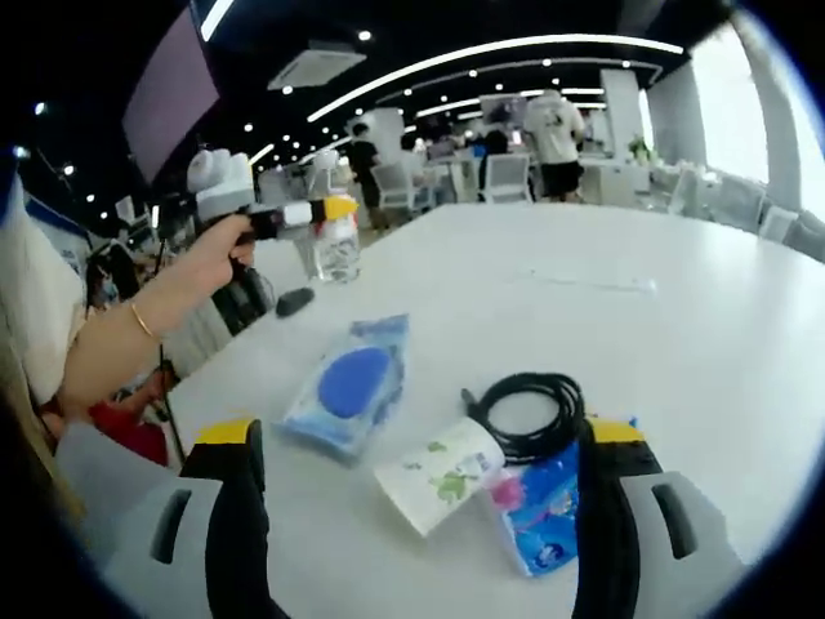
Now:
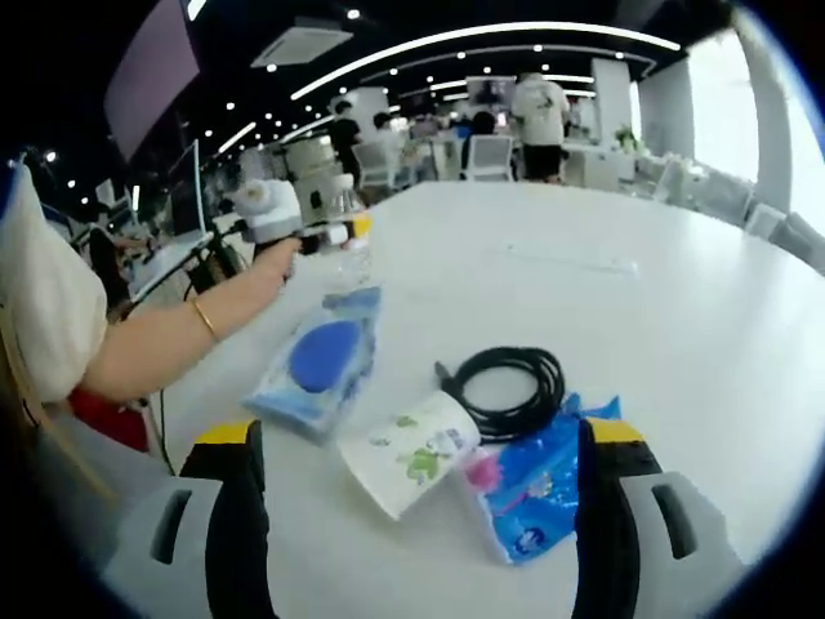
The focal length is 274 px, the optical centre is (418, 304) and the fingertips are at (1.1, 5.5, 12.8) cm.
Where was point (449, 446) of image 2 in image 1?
[476, 468]
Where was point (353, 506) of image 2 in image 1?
[383, 524]
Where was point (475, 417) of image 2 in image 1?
[499, 440]
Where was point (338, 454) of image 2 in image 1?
[371, 477]
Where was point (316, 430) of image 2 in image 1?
[347, 453]
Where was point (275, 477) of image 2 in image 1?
[306, 498]
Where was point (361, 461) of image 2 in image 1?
[395, 484]
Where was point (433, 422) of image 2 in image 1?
[462, 447]
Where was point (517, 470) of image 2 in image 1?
[539, 489]
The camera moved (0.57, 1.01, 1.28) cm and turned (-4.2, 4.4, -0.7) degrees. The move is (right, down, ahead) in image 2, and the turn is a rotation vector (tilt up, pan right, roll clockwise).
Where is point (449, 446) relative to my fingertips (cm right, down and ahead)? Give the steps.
In image 1: (476, 468)
Lens distortion: too large to triangulate
Estimated depth ≈ 15.2 cm
Right of the camera ≈ 1.9 cm
Down from the camera ≈ 8.8 cm
From the fingertips = (right, down, depth) − fingertips = (1.9, 8.8, 15.2) − (1.1, 5.5, 12.8) = (0.8, 3.3, 2.4) cm
Is that point where the fingertips would close? no
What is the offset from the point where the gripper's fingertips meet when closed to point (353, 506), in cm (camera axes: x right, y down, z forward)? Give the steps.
In image 1: (383, 524)
Lens distortion: too large to triangulate
Estimated depth ≈ 16.5 cm
Right of the camera ≈ -5.0 cm
Down from the camera ≈ 15.6 cm
From the fingertips = (right, down, depth) − fingertips = (-5.0, 15.6, 16.5) − (1.1, 5.5, 12.8) = (-6.1, 10.1, 3.7) cm
Is that point where the fingertips would close? no
